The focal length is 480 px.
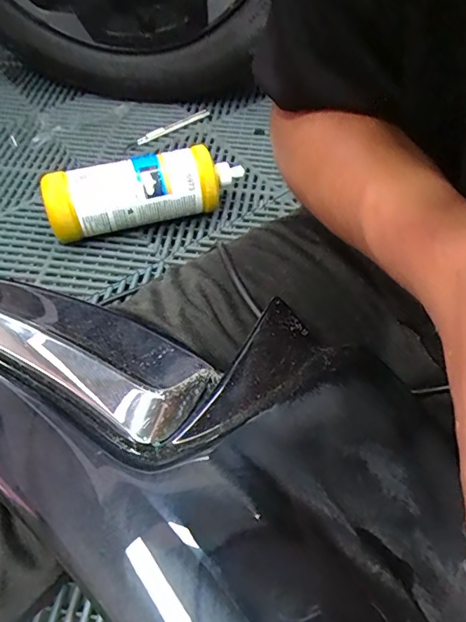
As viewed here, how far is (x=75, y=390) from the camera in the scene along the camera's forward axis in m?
0.305

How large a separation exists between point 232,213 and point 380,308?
0.301 metres

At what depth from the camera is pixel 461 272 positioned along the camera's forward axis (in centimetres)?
17.4

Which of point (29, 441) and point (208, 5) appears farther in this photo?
point (208, 5)

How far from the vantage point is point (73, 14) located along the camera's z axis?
681mm

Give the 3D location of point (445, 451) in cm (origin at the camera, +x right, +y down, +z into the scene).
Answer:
(13.0, 8.6, 29.6)

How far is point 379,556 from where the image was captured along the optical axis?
0.775 ft

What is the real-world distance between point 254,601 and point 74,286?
17.60 inches

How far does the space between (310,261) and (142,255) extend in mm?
267

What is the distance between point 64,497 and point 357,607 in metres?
0.154

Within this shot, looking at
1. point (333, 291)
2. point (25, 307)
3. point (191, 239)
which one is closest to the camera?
point (25, 307)

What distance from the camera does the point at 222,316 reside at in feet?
1.233

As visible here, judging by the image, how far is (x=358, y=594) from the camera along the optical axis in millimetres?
224

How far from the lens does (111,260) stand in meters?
0.607

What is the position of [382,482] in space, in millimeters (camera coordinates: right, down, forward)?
(83, 96, 270)

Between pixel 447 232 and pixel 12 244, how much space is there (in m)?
0.560

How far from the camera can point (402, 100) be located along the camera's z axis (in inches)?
10.26

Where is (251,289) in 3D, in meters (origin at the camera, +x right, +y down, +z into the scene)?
(0.015, -0.018, 0.397)

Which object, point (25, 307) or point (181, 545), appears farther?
point (25, 307)

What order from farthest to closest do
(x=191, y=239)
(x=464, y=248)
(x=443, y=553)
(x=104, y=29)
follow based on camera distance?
(x=104, y=29) > (x=191, y=239) > (x=443, y=553) > (x=464, y=248)

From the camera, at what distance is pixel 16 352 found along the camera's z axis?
32.2 cm

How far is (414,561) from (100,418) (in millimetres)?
187

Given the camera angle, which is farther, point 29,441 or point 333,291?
point 333,291
